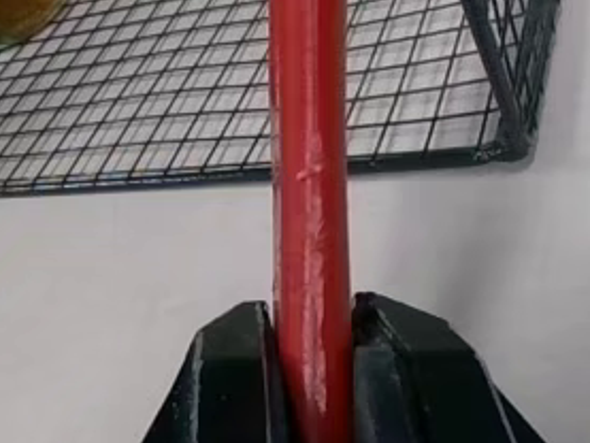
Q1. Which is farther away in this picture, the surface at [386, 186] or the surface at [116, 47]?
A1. surface at [116, 47]

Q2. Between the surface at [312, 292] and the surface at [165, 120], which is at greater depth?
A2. surface at [165, 120]

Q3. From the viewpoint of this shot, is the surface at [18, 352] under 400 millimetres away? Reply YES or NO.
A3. YES

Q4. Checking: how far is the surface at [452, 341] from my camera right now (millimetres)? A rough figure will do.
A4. 82

